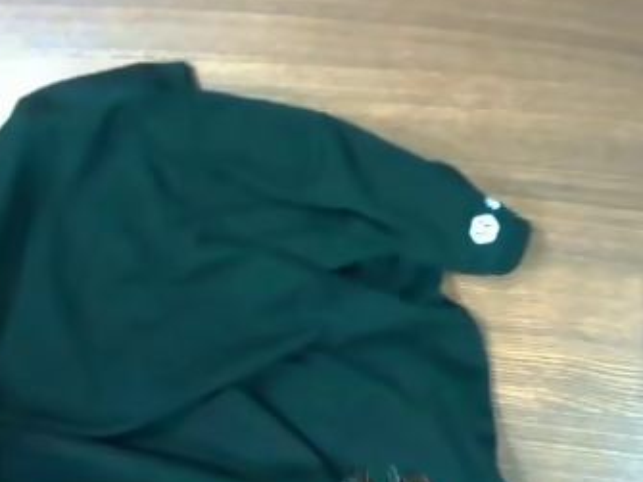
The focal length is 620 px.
Identify whichever of the spot at pixel (476, 194) and the spot at pixel (35, 2) lies farther from the camera. -> The spot at pixel (35, 2) is the more distant one.
Identify whichever of the spot at pixel (135, 39) and the spot at pixel (258, 444) lies farther from the camera. -> The spot at pixel (135, 39) is the more distant one.
Identify whichever of the spot at pixel (25, 54) and the spot at pixel (582, 237) lies farther from the camera. -> The spot at pixel (25, 54) is the more distant one.
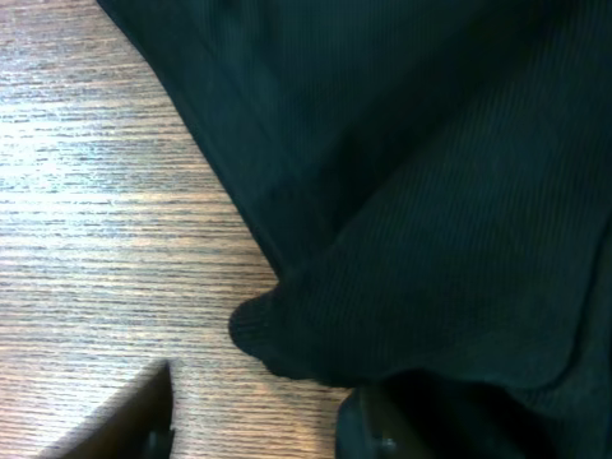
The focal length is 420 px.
Identify whichever of the spot at pixel (388, 440) and the spot at pixel (116, 124) lies farther from the camera. -> The spot at pixel (116, 124) is the more distant one.
Identify whichever of the spot at pixel (369, 381) and the spot at pixel (121, 366) lies farther from the camera. -> The spot at pixel (121, 366) is the more distant one.
